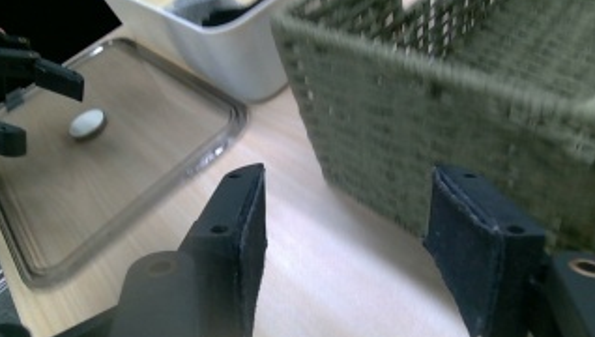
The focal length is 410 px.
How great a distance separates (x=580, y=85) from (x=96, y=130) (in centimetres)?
39.5

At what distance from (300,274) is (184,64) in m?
0.262

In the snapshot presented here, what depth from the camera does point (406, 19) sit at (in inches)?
9.78

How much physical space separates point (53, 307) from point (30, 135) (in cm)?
22.7

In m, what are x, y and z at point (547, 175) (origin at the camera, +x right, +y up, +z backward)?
(0.080, -0.002, -0.126)

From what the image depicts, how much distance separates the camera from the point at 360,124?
0.626 ft

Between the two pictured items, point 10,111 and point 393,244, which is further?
point 10,111

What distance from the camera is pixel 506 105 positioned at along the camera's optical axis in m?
0.120

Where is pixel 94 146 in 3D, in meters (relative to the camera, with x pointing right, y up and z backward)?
(-0.184, 0.020, -0.374)

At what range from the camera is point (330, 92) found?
0.190 m

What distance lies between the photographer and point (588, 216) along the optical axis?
0.408 feet

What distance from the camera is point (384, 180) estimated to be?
0.687 ft

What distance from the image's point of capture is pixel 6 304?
3.946 feet

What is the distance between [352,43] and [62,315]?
9.74 inches

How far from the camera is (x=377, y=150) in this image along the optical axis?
195 mm

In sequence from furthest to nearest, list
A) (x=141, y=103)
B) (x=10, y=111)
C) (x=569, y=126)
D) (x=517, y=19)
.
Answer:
(x=10, y=111)
(x=141, y=103)
(x=517, y=19)
(x=569, y=126)

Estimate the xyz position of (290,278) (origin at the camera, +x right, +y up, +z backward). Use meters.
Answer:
(-0.004, -0.062, -0.231)

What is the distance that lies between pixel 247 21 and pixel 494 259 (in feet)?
0.844

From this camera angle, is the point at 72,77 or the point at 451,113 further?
the point at 72,77

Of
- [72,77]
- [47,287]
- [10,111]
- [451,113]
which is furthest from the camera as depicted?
[10,111]

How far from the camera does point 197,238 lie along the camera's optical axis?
73 mm

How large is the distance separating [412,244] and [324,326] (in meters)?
0.065

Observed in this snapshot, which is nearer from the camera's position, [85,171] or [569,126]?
[569,126]
